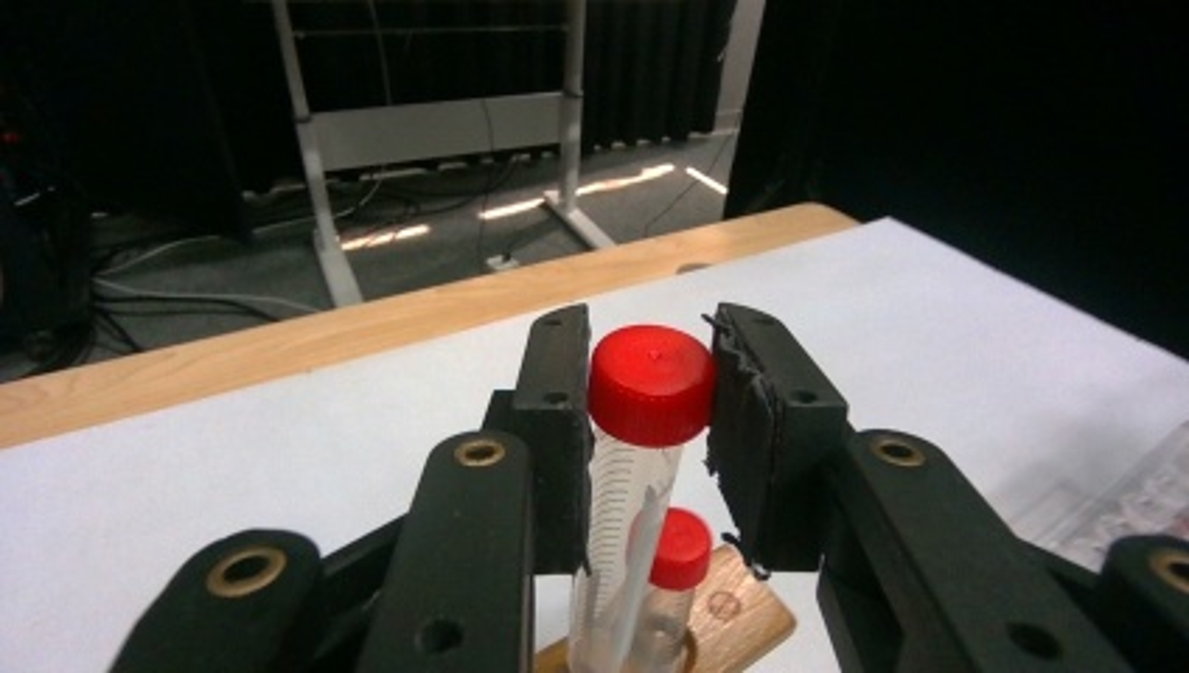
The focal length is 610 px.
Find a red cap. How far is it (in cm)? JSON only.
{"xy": [649, 363], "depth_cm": 9.5}
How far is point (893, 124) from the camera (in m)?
1.29
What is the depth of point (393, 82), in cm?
188.0
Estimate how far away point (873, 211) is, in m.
1.40
